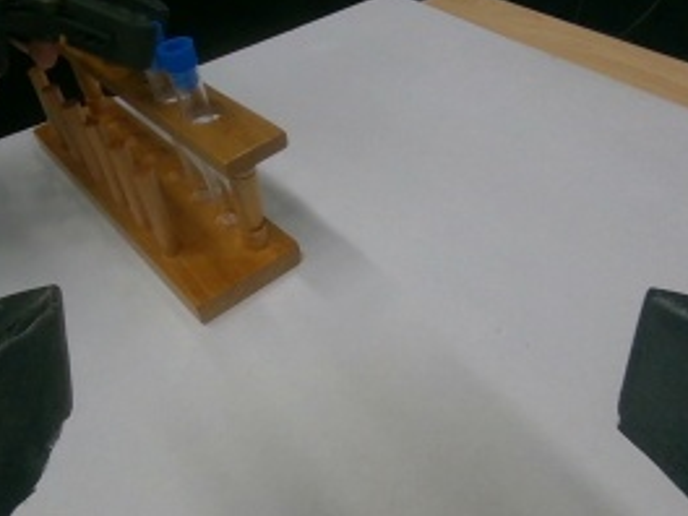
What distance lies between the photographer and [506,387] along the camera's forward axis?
0.858 ft

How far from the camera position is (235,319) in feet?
0.961

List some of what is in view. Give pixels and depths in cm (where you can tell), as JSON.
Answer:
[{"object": "tubes", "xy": [194, 100], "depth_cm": 26.9}, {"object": "wooden tube rack", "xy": [170, 212]}]

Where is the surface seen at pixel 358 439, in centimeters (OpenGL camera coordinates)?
(0.6, -7.8, -24.4)

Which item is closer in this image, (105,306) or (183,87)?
(183,87)

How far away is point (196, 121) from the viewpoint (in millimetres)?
273

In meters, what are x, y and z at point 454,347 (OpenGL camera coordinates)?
(0.052, -0.043, -0.278)

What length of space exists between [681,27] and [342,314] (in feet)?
4.906

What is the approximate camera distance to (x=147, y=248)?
31.4cm

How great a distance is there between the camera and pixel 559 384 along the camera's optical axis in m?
0.262

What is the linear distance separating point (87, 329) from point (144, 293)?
37 mm

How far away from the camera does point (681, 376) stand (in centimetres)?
7.9

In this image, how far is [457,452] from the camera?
9.42 inches

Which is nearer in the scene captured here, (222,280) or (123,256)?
(222,280)

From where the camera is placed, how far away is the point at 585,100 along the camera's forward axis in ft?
1.413

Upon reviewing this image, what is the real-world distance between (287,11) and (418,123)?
2.919ft

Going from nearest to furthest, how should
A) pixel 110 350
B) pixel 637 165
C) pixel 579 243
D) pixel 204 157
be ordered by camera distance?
pixel 204 157, pixel 110 350, pixel 579 243, pixel 637 165
